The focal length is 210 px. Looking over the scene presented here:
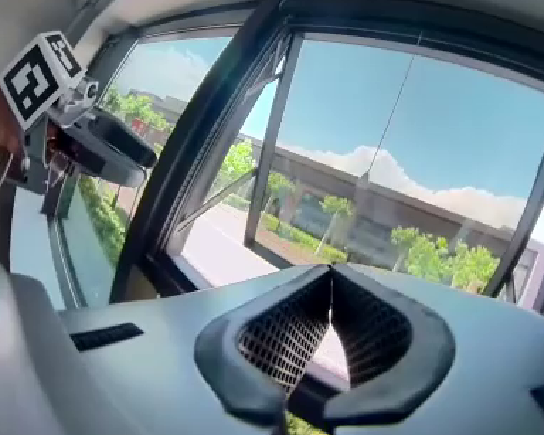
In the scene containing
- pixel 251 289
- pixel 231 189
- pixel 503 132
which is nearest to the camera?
pixel 251 289

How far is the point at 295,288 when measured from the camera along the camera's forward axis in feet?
0.314

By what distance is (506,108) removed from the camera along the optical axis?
0.257 metres

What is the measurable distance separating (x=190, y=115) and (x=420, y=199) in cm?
62.2

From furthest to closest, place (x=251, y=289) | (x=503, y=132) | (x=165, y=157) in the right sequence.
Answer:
(x=165, y=157)
(x=503, y=132)
(x=251, y=289)

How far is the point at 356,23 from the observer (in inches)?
13.67

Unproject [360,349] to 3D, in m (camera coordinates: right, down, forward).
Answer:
(0.038, 0.065, 0.094)

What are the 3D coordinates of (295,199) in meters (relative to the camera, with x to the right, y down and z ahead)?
(0.071, -0.056, 0.675)

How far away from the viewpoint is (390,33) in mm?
316

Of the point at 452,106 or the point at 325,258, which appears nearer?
the point at 452,106

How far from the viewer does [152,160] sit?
30.4 cm

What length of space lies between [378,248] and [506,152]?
1.365ft

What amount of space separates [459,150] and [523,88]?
23.9cm

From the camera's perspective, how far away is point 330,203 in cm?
60.5

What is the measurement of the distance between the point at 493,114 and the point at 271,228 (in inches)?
29.21

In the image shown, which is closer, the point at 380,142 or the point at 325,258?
the point at 380,142

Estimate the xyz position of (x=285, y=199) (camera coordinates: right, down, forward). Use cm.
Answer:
(4.2, -5.8, 69.9)

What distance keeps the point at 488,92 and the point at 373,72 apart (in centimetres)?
30.7

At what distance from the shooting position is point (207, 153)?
0.533 metres

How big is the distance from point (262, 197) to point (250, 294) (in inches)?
26.29

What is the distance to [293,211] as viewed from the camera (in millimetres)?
689

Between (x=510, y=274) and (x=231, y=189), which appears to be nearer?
(x=510, y=274)

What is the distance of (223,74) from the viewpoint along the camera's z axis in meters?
0.485
